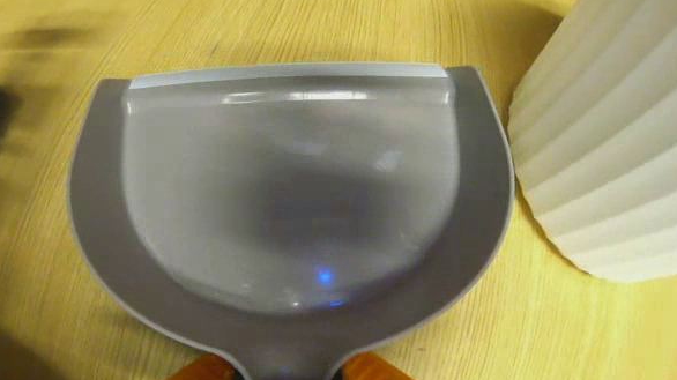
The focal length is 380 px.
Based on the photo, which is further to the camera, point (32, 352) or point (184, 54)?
point (184, 54)

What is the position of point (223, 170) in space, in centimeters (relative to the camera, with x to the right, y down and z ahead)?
(-5.5, -1.1, 17.2)

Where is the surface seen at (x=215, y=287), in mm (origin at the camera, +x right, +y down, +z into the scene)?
(-54, 50, 155)

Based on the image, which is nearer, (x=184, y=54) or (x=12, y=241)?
(x=12, y=241)

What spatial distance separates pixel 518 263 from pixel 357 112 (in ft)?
0.43

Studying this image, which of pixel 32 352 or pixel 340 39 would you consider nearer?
pixel 32 352

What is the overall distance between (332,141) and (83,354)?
194mm

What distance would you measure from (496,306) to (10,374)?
300 mm

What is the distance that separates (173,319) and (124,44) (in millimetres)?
260

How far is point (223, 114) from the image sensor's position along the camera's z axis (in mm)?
176

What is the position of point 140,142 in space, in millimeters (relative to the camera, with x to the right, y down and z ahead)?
(-100, -28, 168)

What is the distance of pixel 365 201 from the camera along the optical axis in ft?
0.57

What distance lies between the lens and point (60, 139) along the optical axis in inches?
8.18

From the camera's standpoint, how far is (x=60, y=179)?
0.20 m

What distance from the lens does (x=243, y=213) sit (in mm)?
169

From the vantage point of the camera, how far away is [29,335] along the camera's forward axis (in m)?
0.15

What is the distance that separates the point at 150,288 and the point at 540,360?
21.7 cm

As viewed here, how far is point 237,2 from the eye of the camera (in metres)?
0.28

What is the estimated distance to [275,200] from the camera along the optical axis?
17.2 centimetres

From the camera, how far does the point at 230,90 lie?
0.569ft

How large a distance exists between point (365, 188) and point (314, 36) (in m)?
0.17
